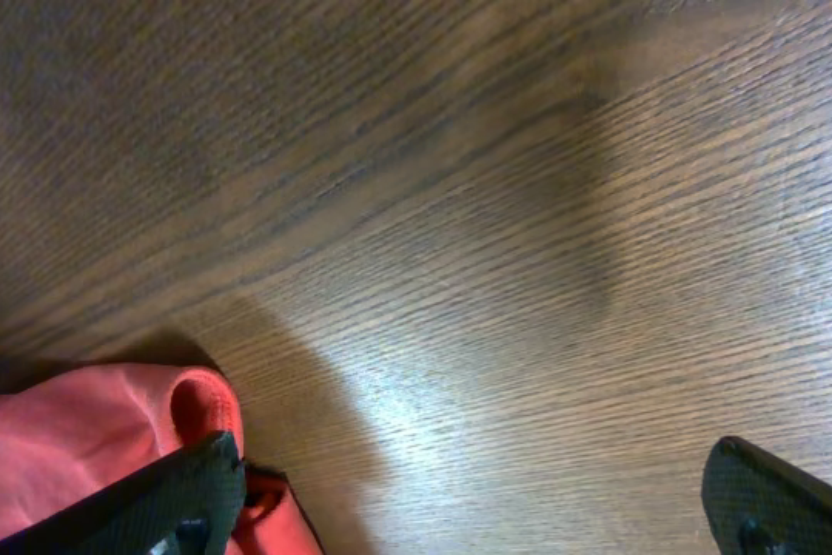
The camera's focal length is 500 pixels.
[request] Moving forward 20 centimetres along where it's aimed, does the hand stay short of the red cloth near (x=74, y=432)?
[reply] no
[request] Does aligning the hand with the red cloth involve moving right?
[reply] no
